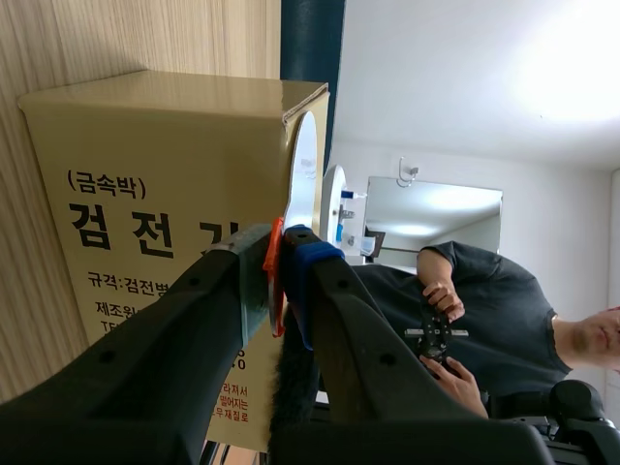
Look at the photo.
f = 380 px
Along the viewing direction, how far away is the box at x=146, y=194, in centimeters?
14.4 centimeters

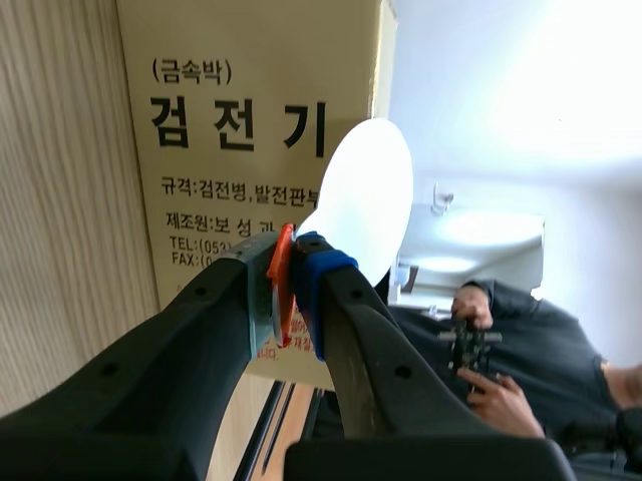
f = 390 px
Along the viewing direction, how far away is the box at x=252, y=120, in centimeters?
15.3 centimeters

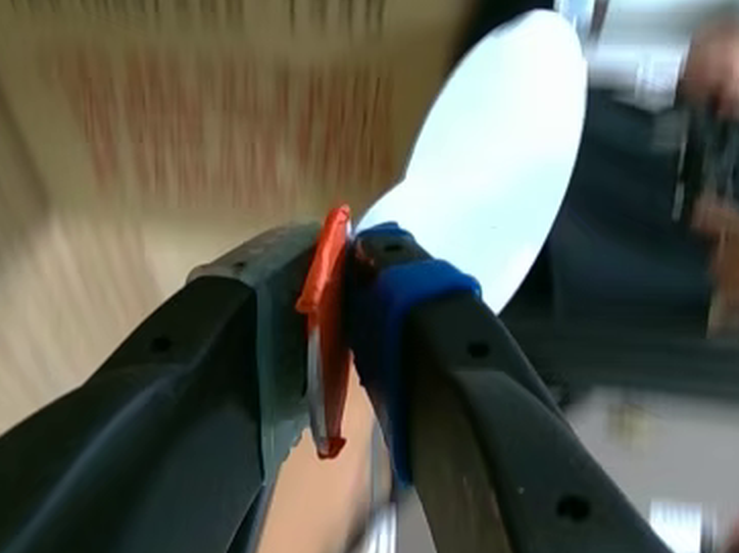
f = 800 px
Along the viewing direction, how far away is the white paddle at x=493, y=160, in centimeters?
14.7 centimeters

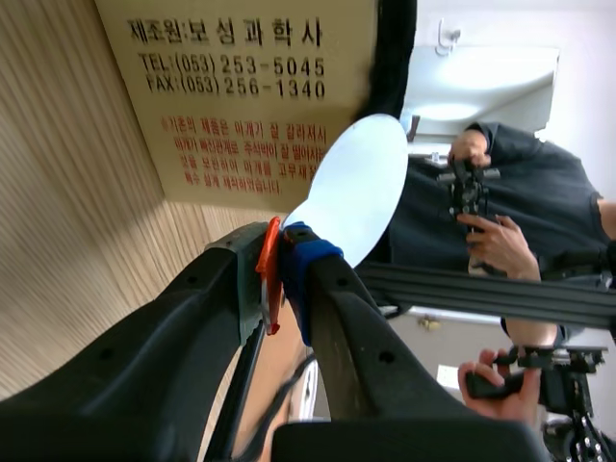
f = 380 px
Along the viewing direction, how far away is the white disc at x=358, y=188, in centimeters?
15.2 centimeters

